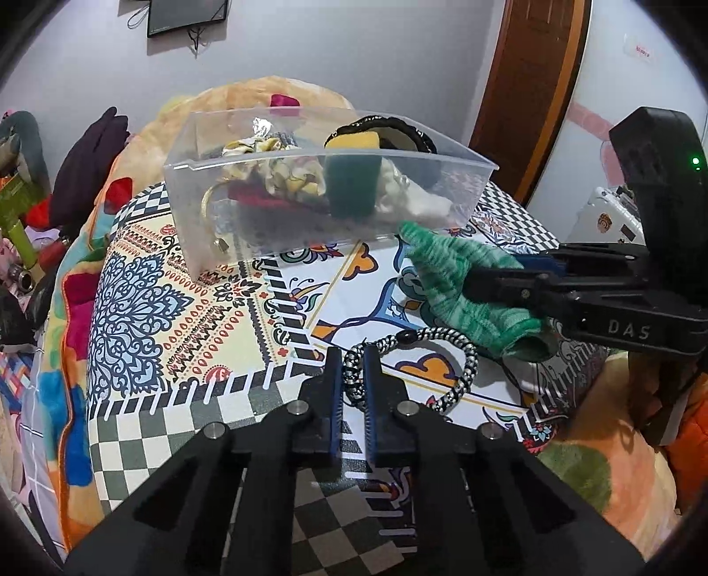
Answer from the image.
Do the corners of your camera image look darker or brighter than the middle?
Darker
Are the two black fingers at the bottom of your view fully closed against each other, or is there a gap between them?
There is a gap; slightly open
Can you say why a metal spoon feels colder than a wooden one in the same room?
Metal conducts heat away from the hand faster than wood does.
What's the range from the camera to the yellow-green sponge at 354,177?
15.7 cm
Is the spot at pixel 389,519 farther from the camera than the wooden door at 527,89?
no
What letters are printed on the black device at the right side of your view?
DAS
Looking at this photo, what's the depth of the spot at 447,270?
13.6 cm
